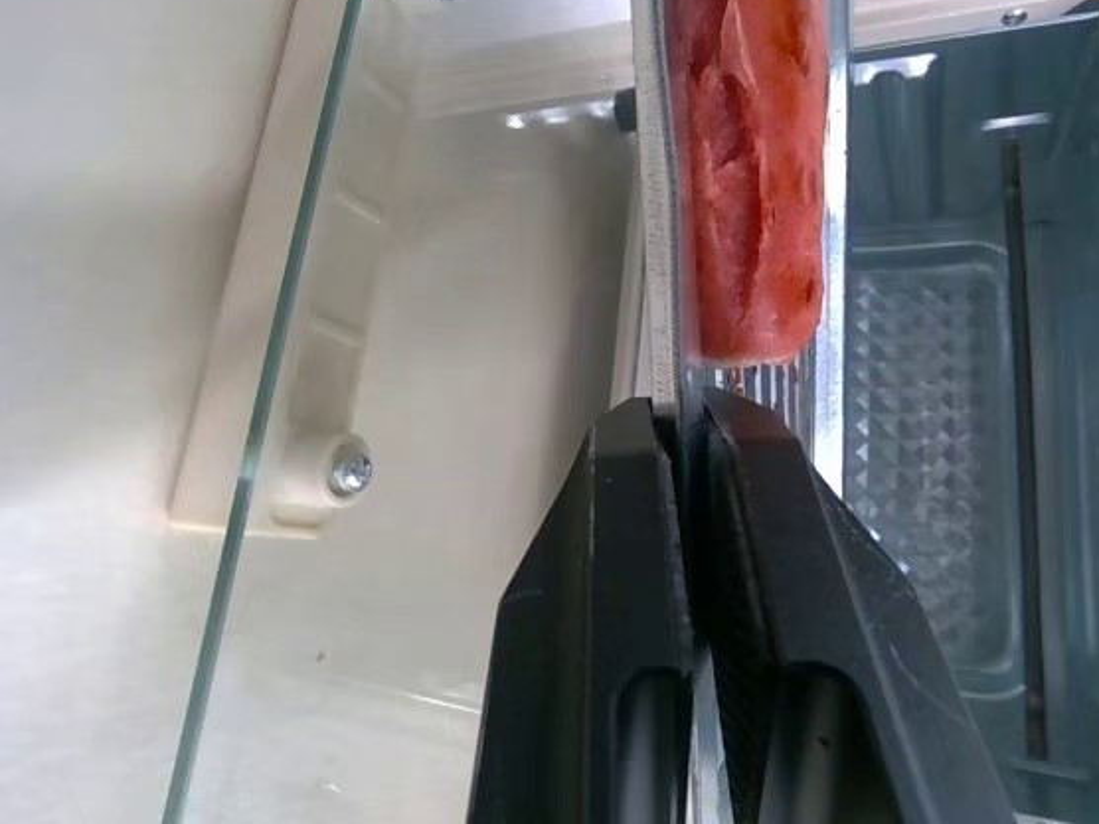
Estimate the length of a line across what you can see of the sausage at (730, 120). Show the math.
Real span ≈ 1.7 cm
Opposite edges: (675, 120), (825, 120)
Span in pixels = 825 - 675 = 150 px
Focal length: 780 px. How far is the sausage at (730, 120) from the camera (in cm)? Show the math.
Distance = focal length · real span / span in pixels = 780 · 1.7 / 150 = 8.8 cm
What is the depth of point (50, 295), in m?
0.15
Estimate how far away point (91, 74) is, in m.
0.16
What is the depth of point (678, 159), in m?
0.09
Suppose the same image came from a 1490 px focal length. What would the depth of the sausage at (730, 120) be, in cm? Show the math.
Distance = focal length · real span / span in pixels = 1490 · 1.7 / 150 = 16.9 cm
